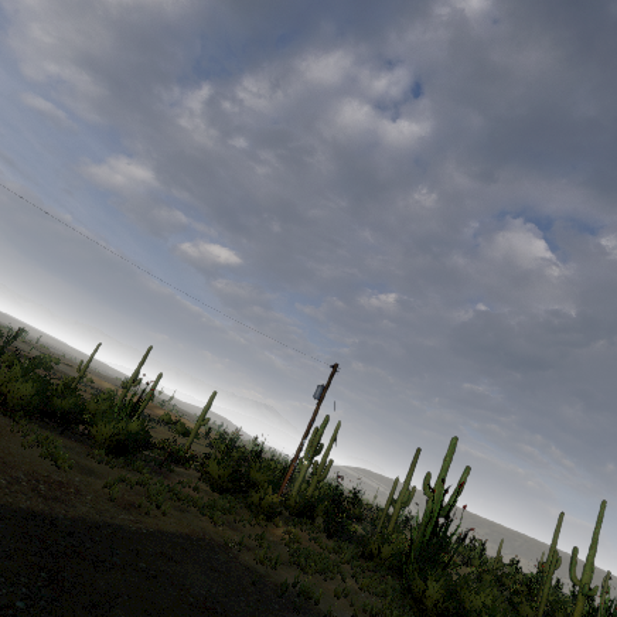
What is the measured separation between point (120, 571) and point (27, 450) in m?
7.37

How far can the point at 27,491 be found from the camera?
10400 millimetres

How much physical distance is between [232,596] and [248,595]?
2.52ft

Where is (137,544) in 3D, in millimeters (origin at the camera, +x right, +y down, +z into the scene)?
(-3803, 5340, 10246)

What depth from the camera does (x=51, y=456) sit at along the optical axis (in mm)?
14103

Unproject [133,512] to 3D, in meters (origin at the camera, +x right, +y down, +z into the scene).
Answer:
(-4.85, 5.78, 12.79)

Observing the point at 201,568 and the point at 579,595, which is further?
the point at 579,595

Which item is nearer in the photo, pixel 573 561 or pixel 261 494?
pixel 261 494

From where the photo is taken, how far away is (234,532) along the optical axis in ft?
52.7

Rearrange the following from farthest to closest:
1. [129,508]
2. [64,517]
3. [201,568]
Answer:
[129,508]
[201,568]
[64,517]

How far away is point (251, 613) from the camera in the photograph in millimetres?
9151

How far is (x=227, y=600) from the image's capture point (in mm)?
9190

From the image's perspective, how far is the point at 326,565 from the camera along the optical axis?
1623 cm

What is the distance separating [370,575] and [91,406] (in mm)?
20523

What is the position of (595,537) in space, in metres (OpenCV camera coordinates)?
(21.20, 16.98, 31.96)

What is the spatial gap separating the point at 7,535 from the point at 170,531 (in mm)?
5629

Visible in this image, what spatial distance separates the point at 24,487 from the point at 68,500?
1081mm

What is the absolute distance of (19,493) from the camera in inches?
395

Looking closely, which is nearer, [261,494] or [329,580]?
[329,580]

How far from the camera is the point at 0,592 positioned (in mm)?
5834

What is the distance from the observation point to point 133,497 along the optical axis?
1439cm

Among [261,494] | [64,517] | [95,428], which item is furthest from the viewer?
[261,494]

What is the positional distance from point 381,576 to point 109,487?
13.6 metres
